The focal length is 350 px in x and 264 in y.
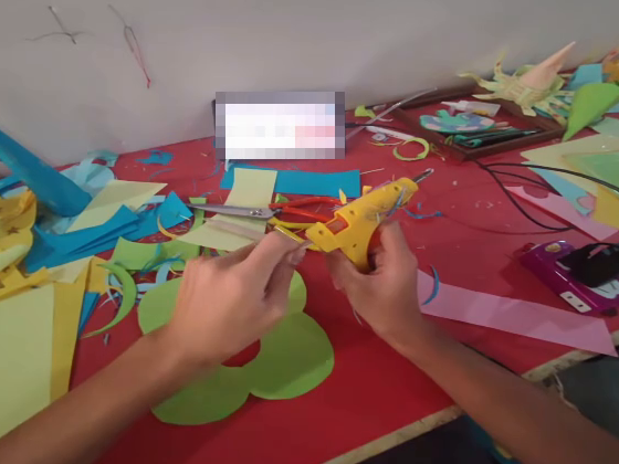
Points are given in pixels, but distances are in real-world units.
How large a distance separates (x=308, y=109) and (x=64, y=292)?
478 millimetres

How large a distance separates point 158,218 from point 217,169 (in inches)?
5.68

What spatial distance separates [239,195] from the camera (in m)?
0.494

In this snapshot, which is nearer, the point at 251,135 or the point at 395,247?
the point at 395,247

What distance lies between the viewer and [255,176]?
528 millimetres

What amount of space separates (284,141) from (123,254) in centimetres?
32.9

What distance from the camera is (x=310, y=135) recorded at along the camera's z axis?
1.830ft

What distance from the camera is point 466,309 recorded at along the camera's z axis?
1.372 ft

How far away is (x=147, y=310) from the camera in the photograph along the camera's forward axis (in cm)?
37.4

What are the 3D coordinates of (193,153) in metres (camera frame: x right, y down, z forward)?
(-0.193, -0.174, 0.553)

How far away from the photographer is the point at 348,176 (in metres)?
0.538

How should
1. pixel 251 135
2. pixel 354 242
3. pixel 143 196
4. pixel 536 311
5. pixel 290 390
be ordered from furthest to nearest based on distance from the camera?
1. pixel 251 135
2. pixel 143 196
3. pixel 536 311
4. pixel 290 390
5. pixel 354 242

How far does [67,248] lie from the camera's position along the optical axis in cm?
42.1

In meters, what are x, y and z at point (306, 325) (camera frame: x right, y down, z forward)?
(-0.005, 0.123, 0.370)

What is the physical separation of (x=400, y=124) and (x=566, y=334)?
46.7 cm

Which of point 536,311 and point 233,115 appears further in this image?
point 233,115

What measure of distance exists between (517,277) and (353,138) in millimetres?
369

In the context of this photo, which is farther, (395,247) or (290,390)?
(290,390)

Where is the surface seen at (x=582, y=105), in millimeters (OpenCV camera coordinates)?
(484, -301, 659)

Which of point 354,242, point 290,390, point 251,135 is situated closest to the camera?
point 354,242

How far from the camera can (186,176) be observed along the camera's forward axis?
1.703 feet

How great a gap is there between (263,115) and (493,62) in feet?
1.751

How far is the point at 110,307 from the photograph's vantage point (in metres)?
0.377
